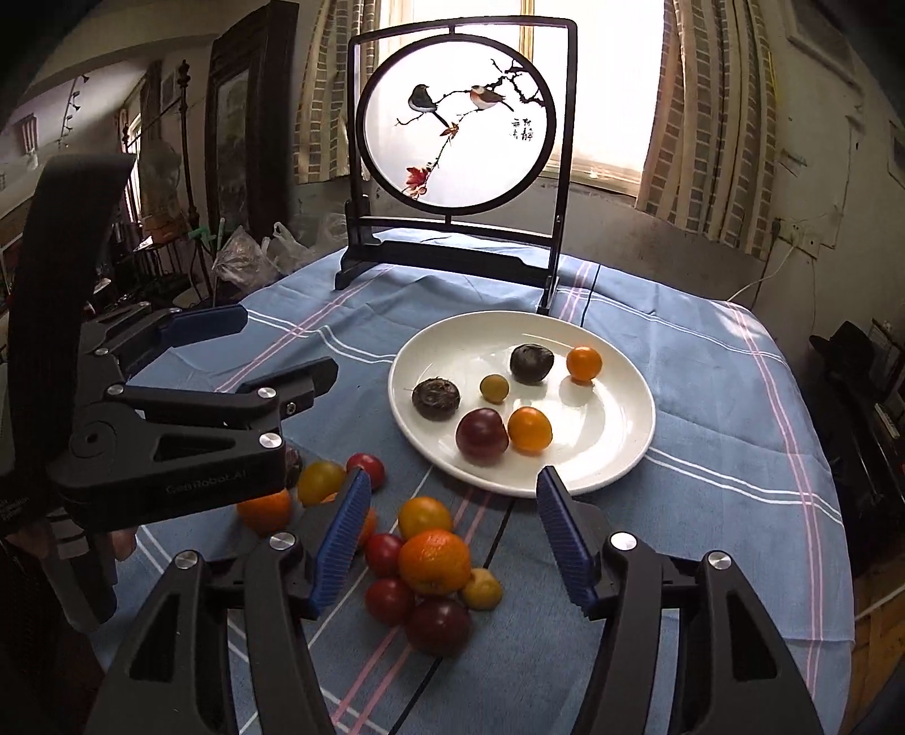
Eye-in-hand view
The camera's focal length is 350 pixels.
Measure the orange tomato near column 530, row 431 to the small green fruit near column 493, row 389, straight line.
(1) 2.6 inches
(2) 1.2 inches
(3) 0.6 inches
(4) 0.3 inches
(1) 2.6 inches
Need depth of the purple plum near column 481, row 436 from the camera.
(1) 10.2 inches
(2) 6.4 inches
(1) 10.2 inches
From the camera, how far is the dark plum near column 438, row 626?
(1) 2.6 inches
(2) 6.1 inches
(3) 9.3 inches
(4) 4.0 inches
(2) 6.1 inches
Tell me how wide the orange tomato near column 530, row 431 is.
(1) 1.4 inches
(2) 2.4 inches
(1) 1.4 inches
